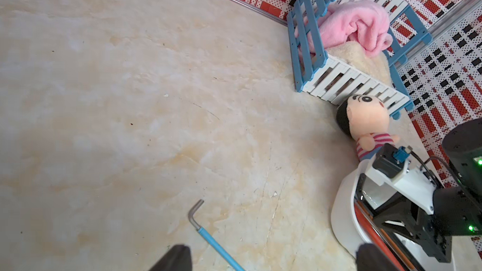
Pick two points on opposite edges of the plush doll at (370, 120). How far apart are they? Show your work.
True span: about 9.4 cm
Opposite edges: (348, 135), (387, 111)
Apparent span = sqrt((387 - 348)^2 + (135 - 111)^2) = 46 px
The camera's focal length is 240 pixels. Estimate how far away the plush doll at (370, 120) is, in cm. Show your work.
Distance = focal length * true span / apparent span = 240 * 9.4 / 46 = 49.0 cm
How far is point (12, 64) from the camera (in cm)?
27.5
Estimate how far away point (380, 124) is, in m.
0.503
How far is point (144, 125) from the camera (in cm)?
32.3
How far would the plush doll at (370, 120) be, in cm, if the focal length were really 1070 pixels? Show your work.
Distance = focal length * true span / apparent span = 1070 * 9.4 / 46 = 218.7 cm
